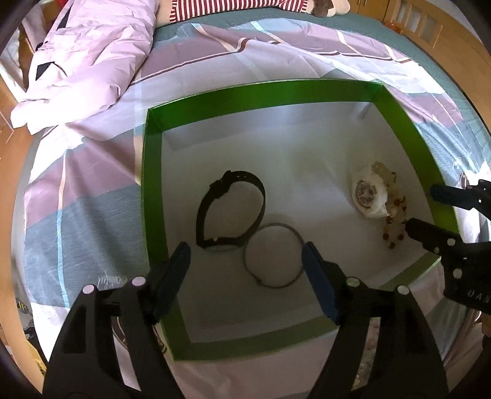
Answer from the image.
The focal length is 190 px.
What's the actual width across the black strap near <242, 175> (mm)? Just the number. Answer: 66
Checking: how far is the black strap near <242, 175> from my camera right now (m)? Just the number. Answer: 0.194
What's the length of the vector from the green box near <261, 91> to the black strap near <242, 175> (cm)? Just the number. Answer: 8.7
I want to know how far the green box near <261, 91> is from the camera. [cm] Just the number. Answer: 16.2
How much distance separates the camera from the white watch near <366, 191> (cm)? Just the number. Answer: 15.8
